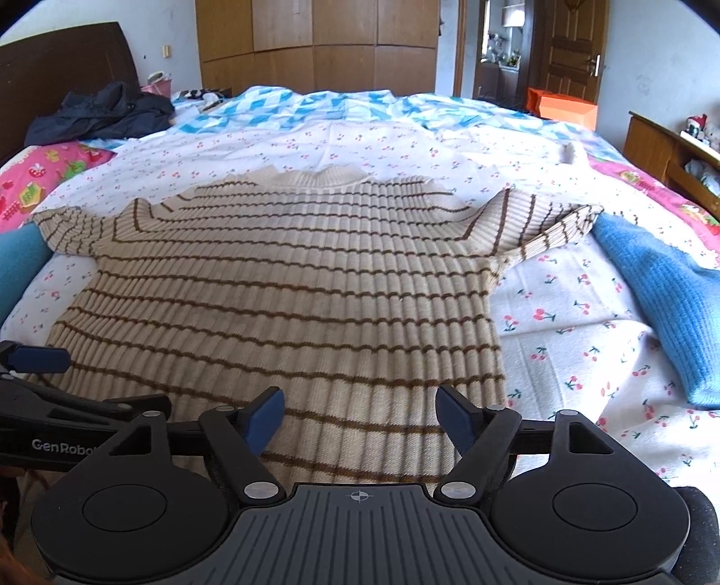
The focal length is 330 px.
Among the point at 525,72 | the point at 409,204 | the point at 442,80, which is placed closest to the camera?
the point at 409,204

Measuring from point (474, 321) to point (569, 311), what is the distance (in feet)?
0.285

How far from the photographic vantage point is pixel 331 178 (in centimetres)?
39.5

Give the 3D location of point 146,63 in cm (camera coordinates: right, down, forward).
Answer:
(-118.0, -137.0, 117.9)

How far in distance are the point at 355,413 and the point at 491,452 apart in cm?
11.6

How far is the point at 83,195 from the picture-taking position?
43.8cm

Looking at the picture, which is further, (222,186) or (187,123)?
(187,123)

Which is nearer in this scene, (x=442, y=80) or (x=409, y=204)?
(x=409, y=204)

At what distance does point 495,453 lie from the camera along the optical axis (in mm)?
68

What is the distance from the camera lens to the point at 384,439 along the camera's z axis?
167mm

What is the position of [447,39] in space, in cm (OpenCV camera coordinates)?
(65.3, -205.5, 186.1)

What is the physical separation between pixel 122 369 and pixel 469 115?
0.816 metres

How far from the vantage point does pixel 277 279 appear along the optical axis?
0.259 metres

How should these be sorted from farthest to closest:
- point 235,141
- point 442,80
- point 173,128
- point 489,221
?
point 442,80, point 173,128, point 235,141, point 489,221

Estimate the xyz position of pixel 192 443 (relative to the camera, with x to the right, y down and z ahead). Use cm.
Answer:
(-4.4, 3.5, 7.6)

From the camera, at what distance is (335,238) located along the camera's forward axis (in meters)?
0.303

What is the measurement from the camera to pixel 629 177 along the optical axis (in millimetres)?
557

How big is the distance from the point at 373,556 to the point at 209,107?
4.578ft

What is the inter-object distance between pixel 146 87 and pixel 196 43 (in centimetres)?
100.0

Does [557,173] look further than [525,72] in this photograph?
No

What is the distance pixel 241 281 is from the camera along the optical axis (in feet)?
0.844

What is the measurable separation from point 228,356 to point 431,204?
25.9 centimetres

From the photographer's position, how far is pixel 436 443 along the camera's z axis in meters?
0.163
